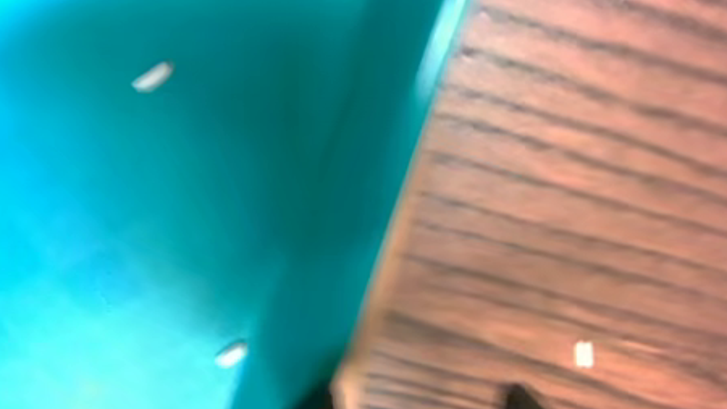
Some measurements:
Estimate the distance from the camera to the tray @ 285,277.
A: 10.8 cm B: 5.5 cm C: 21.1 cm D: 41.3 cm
A
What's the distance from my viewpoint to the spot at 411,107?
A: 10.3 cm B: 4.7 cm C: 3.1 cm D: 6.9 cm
A
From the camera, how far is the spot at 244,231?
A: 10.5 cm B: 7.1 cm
A
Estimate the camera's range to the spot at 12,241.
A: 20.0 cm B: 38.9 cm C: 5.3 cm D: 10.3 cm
D
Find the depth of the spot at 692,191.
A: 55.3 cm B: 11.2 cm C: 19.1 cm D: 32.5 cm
B
